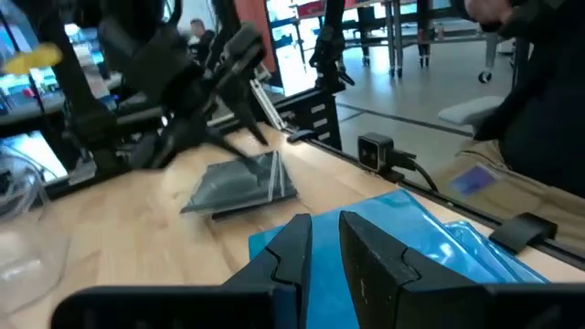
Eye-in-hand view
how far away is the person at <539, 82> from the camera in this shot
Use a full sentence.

The person at <539, 82> has a depth from the camera of 594 mm.

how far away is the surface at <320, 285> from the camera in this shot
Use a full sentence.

The surface at <320, 285> has a depth from the camera of 242 mm.

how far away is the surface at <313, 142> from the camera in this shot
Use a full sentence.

The surface at <313, 142> has a depth from the camera of 576 mm.

